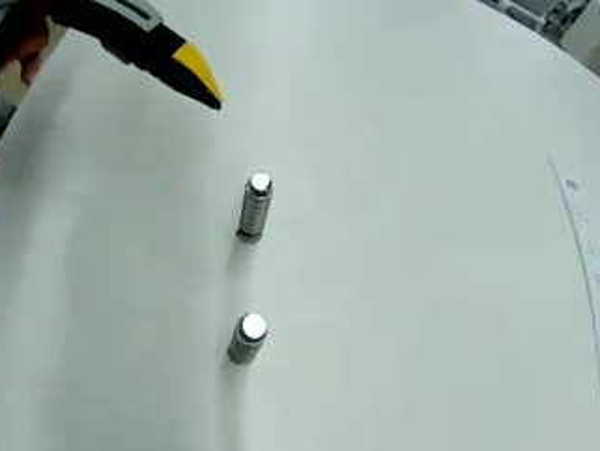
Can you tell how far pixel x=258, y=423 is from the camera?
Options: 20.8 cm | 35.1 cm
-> 20.8 cm
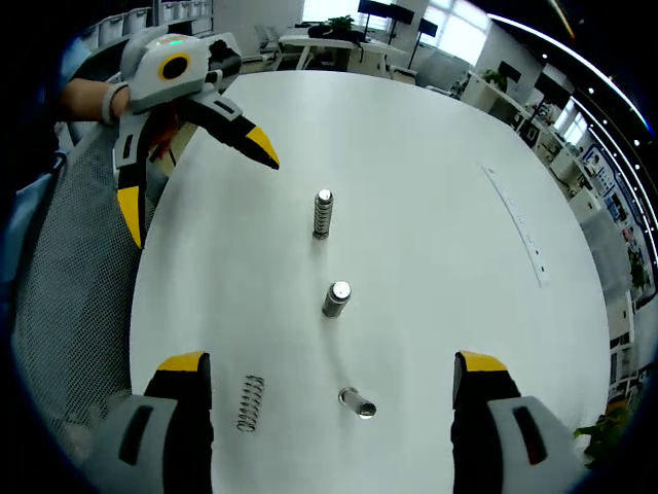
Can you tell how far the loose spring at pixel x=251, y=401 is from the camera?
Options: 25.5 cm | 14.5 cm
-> 14.5 cm
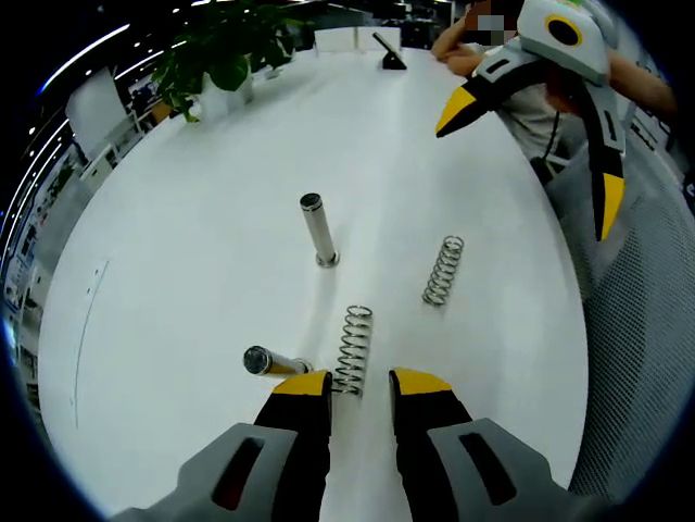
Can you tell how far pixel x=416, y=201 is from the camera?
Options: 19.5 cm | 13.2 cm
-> 19.5 cm
